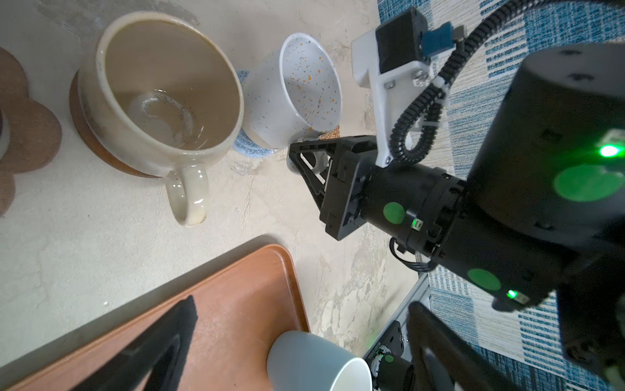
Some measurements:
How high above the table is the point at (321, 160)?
0.098m
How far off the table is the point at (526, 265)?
0.239m
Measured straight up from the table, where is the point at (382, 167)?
0.171m
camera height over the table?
0.249m
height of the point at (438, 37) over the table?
0.211m
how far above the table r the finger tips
0.175m
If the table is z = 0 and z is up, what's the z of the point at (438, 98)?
0.207m
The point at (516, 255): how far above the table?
0.236m
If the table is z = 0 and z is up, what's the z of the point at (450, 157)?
0.094m
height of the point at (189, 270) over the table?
0.000m
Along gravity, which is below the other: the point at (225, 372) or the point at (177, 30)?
the point at (225, 372)
